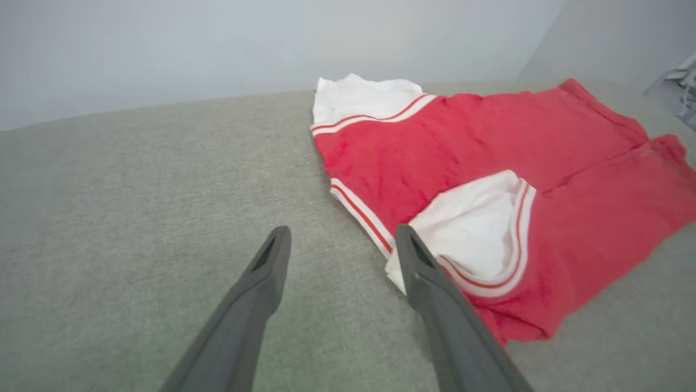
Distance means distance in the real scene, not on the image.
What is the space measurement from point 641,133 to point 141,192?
66.7cm

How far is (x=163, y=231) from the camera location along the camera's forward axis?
216 millimetres

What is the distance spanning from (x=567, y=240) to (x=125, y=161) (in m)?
0.441

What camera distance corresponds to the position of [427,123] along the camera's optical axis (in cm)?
34.6

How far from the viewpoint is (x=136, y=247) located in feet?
0.672

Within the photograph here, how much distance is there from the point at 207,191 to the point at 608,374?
0.347 metres

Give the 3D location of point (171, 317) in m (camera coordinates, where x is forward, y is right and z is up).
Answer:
(0.175, -0.118, -0.086)

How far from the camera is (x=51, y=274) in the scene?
0.611 feet

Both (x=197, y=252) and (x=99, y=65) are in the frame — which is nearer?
(x=197, y=252)

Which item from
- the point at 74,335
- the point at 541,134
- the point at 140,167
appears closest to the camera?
the point at 74,335

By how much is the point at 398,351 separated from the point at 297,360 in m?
0.065

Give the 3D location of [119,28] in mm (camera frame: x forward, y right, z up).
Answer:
(325, -292, 205)

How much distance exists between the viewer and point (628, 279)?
22.5 centimetres

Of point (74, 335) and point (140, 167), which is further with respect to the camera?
point (140, 167)

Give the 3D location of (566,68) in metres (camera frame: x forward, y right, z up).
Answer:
(0.593, 0.502, 0.274)

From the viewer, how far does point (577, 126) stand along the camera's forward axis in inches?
15.08

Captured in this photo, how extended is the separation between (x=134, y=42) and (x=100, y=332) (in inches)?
14.18

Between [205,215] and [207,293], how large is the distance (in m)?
0.071

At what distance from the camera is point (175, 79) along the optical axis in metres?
0.392

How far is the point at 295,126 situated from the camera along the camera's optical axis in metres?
0.321

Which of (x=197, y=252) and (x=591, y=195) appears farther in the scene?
(x=591, y=195)

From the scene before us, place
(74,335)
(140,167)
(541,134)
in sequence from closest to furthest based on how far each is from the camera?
1. (74,335)
2. (140,167)
3. (541,134)

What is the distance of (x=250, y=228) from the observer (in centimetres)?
22.3
